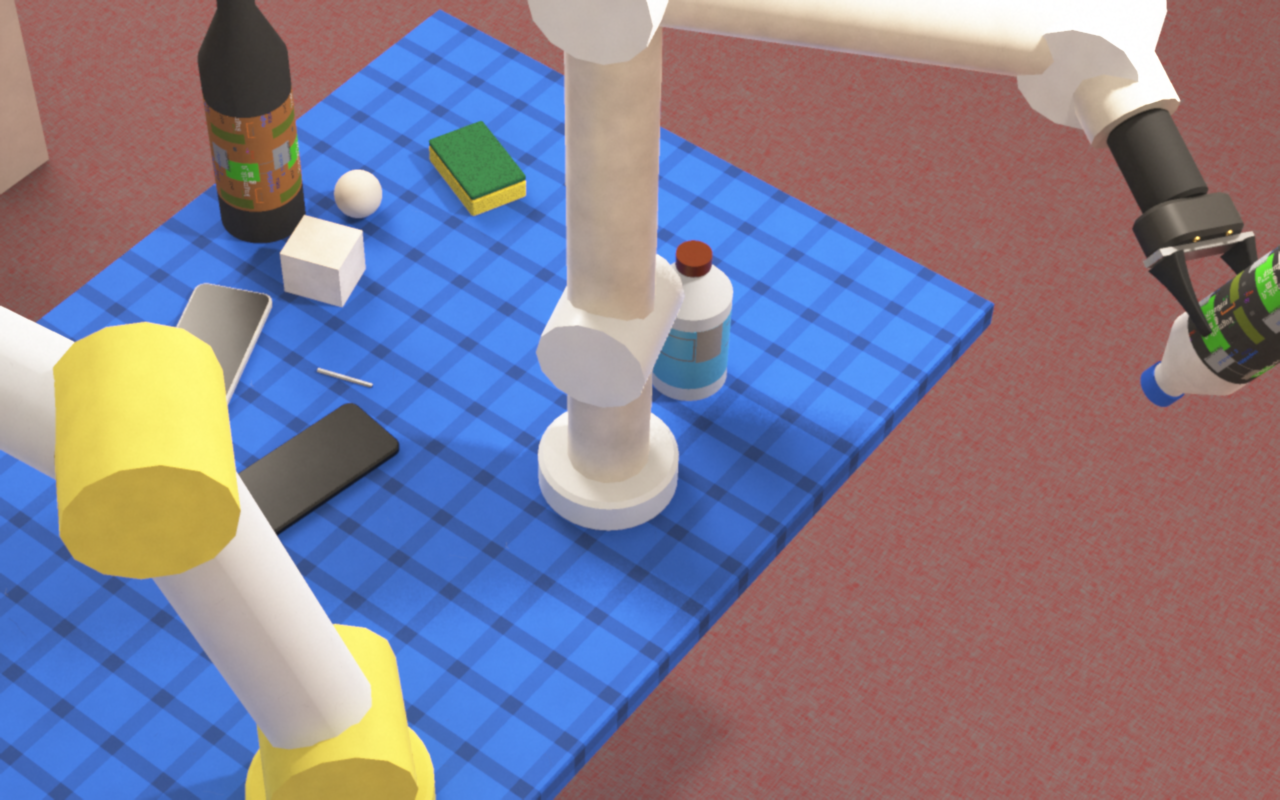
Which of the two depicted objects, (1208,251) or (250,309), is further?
(250,309)

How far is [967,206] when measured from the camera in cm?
330.0

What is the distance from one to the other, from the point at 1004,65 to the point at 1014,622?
50.95 inches

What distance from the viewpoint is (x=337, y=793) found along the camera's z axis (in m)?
1.657

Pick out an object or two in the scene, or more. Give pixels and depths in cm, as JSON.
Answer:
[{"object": "ball", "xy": [358, 194], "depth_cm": 214.6}, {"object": "sponge", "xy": [477, 168], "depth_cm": 218.5}]

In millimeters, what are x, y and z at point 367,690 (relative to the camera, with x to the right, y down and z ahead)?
(-188, 200, 1665)

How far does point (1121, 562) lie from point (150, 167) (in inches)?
55.61

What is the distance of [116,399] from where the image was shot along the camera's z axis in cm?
139.8

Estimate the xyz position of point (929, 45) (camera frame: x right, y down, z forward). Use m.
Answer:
(0.196, -0.240, 1.632)

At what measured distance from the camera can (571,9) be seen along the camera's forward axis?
1562 millimetres

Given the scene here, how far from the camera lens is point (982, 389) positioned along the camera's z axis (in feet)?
10.107

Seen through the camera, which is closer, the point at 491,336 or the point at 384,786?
the point at 384,786

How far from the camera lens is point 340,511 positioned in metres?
1.955

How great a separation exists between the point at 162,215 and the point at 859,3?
1.827 metres

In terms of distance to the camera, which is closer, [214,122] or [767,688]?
[214,122]

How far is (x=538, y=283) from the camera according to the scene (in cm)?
212.9

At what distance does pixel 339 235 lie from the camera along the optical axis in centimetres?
209.6

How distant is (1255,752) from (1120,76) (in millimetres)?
1298
